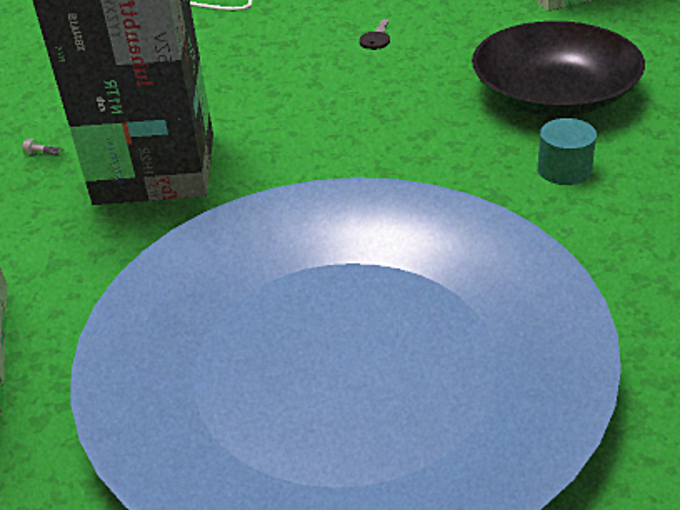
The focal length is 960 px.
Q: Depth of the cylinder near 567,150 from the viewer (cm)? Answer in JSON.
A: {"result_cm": 56.5}
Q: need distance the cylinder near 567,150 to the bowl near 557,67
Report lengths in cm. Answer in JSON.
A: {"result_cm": 13.6}
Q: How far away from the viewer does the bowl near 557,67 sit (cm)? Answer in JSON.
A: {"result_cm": 67.9}
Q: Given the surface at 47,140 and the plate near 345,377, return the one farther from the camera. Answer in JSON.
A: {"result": "surface at 47,140"}
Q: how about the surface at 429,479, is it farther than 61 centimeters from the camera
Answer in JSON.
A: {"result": false}
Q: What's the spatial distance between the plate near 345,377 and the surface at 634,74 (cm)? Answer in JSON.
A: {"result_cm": 31.0}
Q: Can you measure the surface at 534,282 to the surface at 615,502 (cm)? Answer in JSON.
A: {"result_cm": 12.7}
